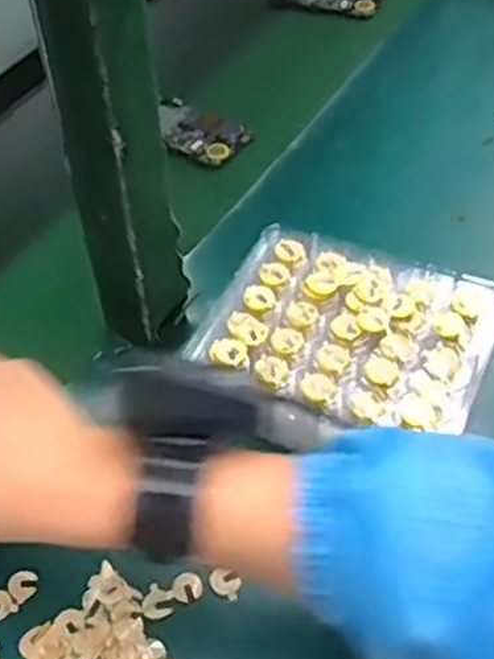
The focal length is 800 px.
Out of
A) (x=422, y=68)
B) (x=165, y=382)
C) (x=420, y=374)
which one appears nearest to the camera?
(x=165, y=382)

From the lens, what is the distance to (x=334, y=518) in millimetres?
347

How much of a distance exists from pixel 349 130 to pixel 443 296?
0.259 metres

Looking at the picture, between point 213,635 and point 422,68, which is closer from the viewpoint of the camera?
point 213,635

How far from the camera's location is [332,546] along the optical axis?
34.4 centimetres

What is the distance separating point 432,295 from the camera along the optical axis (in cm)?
53.6

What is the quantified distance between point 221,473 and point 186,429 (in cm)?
2.5

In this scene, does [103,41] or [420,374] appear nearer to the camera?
[103,41]

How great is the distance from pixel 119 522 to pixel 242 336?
19.1 cm

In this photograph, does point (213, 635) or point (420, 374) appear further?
point (420, 374)

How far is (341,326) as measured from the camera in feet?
1.707

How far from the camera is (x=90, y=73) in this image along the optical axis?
0.395 meters

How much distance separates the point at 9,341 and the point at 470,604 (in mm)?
464

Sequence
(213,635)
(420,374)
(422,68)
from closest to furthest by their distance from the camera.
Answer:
(213,635) → (420,374) → (422,68)

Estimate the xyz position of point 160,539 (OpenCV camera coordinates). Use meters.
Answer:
(-0.038, 0.092, 0.349)

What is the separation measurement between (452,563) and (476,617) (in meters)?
0.023

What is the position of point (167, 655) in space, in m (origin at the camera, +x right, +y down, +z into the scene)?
(-0.045, 0.180, 0.440)

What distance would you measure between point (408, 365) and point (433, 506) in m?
0.171

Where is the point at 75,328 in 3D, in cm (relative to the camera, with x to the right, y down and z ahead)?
(-14.8, -0.1, 68.2)

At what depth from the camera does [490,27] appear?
88.7cm

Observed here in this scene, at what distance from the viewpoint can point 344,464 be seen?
36.6 cm

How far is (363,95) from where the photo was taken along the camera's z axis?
0.771 m

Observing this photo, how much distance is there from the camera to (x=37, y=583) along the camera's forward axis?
0.467m
